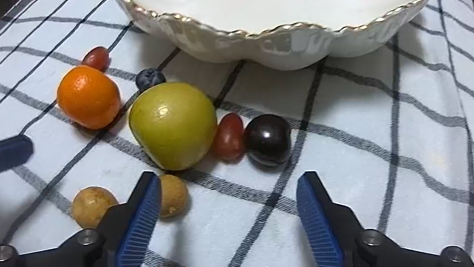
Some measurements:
### How wide should I open the fingers to get around the green fruit? (Unit: millimetres) Use a full sentence.
The real-world width of the green fruit is close to 42 millimeters.

### How much distance lies between the checked cloth at pixel [415, 133] and the green fruit at pixel [173, 119], point to point? (Unit: millimetres) Use a full sentence.
The checked cloth at pixel [415, 133] and the green fruit at pixel [173, 119] sit about 146 millimeters from each other.

